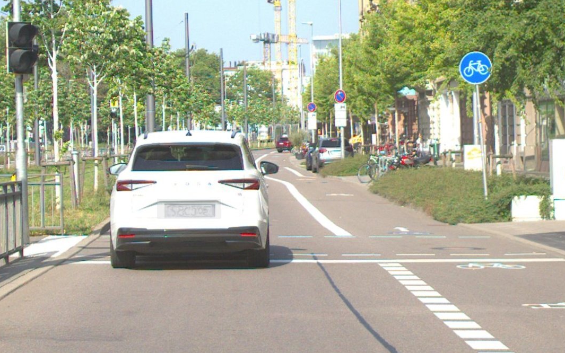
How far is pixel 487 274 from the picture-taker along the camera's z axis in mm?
19393

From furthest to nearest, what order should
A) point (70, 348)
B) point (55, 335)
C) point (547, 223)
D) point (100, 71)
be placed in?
1. point (100, 71)
2. point (547, 223)
3. point (55, 335)
4. point (70, 348)

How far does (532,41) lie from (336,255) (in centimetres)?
1165

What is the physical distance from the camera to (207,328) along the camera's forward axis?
13997mm

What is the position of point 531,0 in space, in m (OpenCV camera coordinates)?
(4.78, -3.35, 34.92)

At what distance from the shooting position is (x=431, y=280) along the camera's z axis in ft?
61.0

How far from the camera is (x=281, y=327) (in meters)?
14.0

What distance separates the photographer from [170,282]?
18.4 m

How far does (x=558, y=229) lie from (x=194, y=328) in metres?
15.4

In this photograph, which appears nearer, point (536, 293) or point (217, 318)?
point (217, 318)

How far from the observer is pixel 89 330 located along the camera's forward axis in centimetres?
1395

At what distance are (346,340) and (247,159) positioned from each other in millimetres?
6755

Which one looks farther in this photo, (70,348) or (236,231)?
(236,231)

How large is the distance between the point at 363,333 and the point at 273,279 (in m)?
4.99

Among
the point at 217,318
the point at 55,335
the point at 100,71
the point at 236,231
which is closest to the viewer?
the point at 55,335

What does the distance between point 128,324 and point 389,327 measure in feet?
6.71

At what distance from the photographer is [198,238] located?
1959 centimetres

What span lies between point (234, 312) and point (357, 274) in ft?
14.3

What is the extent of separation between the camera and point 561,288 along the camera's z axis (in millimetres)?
17693

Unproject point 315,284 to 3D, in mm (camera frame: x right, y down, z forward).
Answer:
(330, 1072, 18232)

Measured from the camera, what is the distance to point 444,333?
44.5ft

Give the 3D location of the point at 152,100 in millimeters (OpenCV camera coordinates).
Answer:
(-4682, -2716, 65279)
